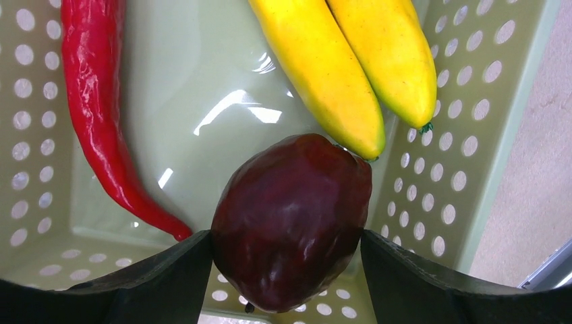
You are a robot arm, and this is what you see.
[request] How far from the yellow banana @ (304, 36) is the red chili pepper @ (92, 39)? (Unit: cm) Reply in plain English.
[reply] About 10.3 cm.
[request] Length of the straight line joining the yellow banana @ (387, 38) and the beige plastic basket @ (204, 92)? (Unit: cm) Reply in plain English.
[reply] Around 10.4 cm.
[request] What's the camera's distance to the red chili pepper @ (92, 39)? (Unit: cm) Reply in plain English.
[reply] Depth: 14.0 cm.
